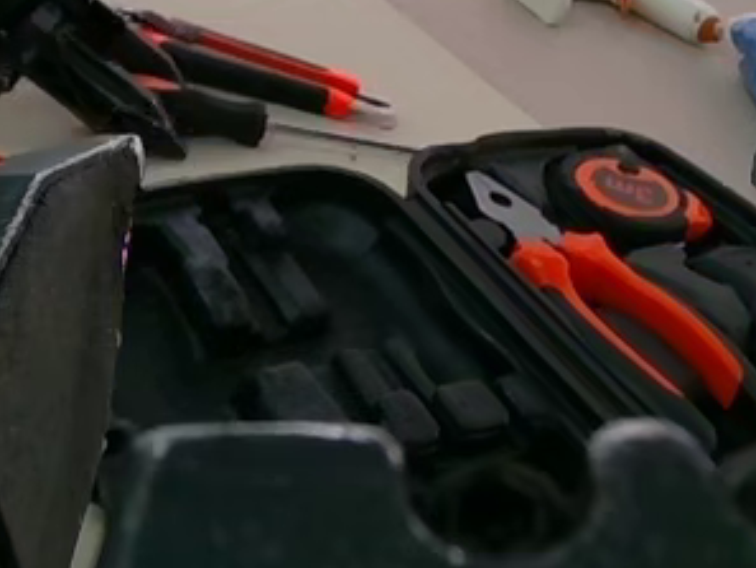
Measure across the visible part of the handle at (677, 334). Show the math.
True size ≈ 7.9 cm
Opposite edges: (561, 242), (742, 386)
Size in pixels = √((742 − 561)² + (386 − 242)²) = 231 px
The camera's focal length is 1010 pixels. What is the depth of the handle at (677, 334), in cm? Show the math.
Distance from the camera = focal length × true size ÷ size in pixels = 1010 × 7.9 ÷ 231 = 34.5 cm
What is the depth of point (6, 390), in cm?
6.5
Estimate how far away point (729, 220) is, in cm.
42.0
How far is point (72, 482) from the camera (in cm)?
7.7
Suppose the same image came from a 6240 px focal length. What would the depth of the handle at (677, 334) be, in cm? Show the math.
Distance from the camera = focal length × true size ÷ size in pixels = 6240 × 7.9 ÷ 231 = 213.4 cm
